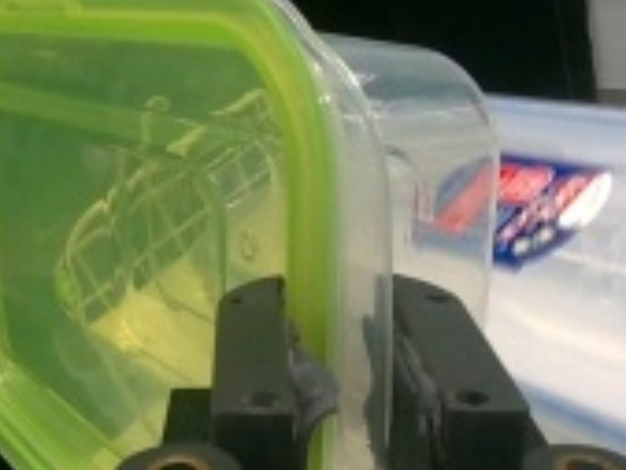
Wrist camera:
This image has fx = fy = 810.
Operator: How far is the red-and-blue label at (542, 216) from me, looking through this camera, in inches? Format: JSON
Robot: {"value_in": 9.4}
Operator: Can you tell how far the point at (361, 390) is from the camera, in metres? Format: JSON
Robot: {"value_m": 0.091}
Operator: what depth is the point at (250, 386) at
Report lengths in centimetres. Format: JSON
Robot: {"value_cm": 7.6}
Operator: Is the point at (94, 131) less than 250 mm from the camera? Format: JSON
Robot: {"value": true}
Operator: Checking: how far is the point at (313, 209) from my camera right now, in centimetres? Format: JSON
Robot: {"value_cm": 8.9}
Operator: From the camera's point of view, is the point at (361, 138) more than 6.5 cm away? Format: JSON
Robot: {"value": true}
